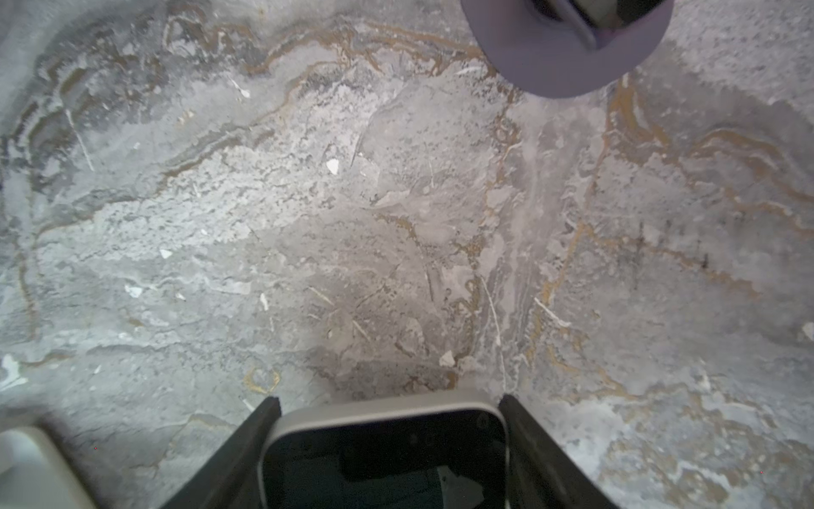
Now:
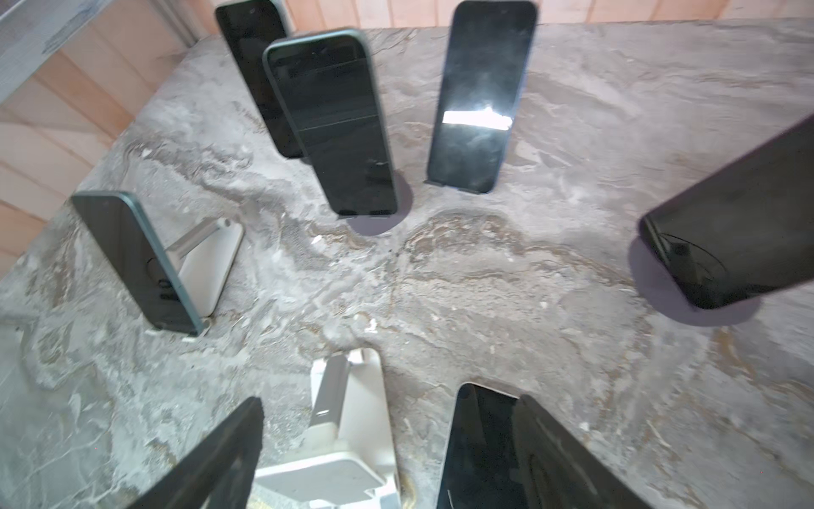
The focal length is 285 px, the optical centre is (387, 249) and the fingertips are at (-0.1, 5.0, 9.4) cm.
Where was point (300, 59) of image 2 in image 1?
out of view
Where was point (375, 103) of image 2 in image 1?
out of view
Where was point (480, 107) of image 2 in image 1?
out of view
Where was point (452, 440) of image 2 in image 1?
out of view
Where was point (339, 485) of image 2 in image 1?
out of view
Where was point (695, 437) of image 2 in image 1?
[601, 290]
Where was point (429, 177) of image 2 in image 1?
out of view
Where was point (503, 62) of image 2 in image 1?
out of view
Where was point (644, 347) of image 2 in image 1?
[513, 172]
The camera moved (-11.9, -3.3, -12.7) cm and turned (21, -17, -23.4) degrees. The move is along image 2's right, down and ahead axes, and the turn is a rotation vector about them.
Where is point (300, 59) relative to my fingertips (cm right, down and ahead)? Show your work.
Match in image 1: out of view, so can't triangulate
Estimated depth: about 18.0 cm
Right of the camera: about -5.4 cm
Down from the camera: about -11.3 cm
Offset = (right, down, depth) - fingertips = (-5.4, -11.3, 18.0) - (-0.1, 5.0, 9.4) = (-5.3, -16.3, 8.6) cm
Would closing now pinch that exact spot? no
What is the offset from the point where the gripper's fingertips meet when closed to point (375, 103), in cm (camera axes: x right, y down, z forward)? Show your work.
Match in image 1: out of view, so can't triangulate
Estimated depth: about 19.4 cm
Right of the camera: about -0.8 cm
Down from the camera: about -9.3 cm
Offset = (right, down, depth) - fingertips = (-0.8, -9.3, 19.4) - (-0.1, 5.0, 9.4) = (-0.7, -14.3, 10.0) cm
Would closing now pinch that exact spot? no
